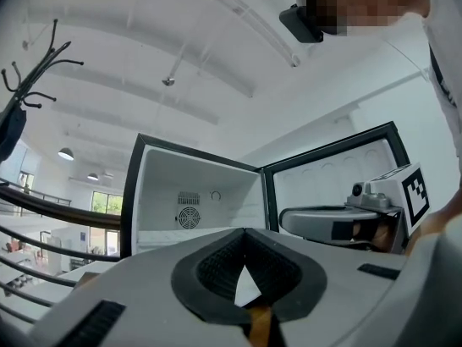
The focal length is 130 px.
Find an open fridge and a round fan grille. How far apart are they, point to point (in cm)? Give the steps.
Open fridge: at (195, 198), depth ~ 51.2 cm
Round fan grille: at (189, 217), depth ~ 47.2 cm
Gap in the image plane ~ 7.3 cm
Depth gap = 51.2 - 47.2 = 4.0 cm
Total distance = sqrt(gap in the image plane**2 + depth gap**2) = sqrt(7.3**2 + 4.0**2) = 8.3 cm
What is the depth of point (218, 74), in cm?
260.2
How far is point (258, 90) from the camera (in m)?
3.173
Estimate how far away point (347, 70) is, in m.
1.630
